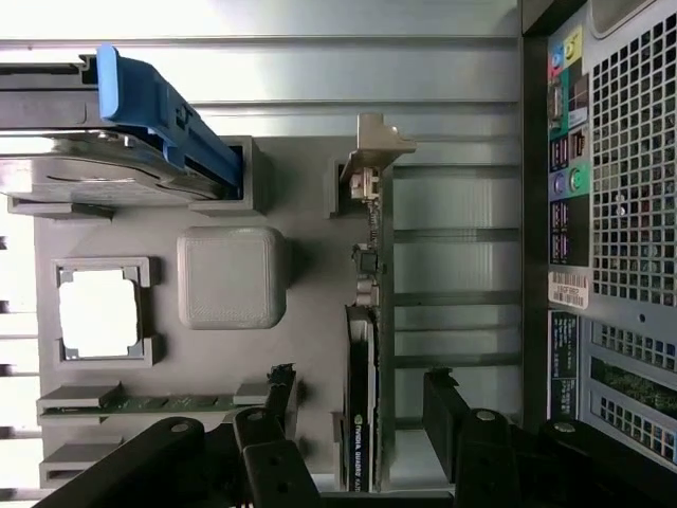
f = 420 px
What is the depth value of the spot at pixel <89, 141>? Report lengths in cm.
=> 10.8 cm.
Please determine how far apart the spot at pixel <171, 31> and the gpu at <360, 434> are. Report lengths in cm.
=> 25.5 cm.
Which is at less depth: the gpu at <360, 434> or the spot at pixel <413, 461>?
=> The gpu at <360, 434>.
From the viewpoint of this shot, is the spot at pixel <171, 31> under 20 cm away? (Y/N)
=> N.
Check whether the distance from the camera to the spot at pixel <308, 25> exceeds 51 cm. (Y/N)
=> N.
What depth would a depth sensor at the camera report for the spot at pixel <470, 206>? Report lengths in cm.
=> 25.9 cm.
In this photo, does the spot at pixel <212, 41> lie less than 20 cm from the point the shot was taken from? (Y/N)
=> N.
How far is the spot at pixel <470, 206> located from the spot at pixel <212, 41>? Report lengths in cm.
=> 18.9 cm.
